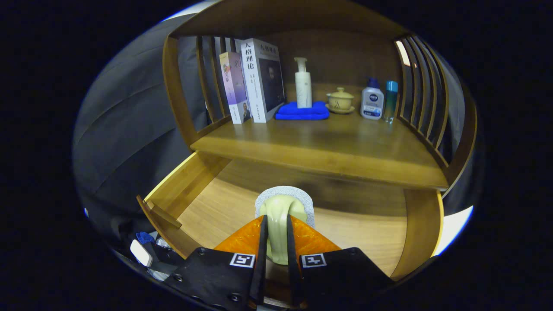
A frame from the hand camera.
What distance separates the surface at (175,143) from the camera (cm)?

~67.8 cm.

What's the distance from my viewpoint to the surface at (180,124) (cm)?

~24.8 cm.

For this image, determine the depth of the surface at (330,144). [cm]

~21.9 cm.

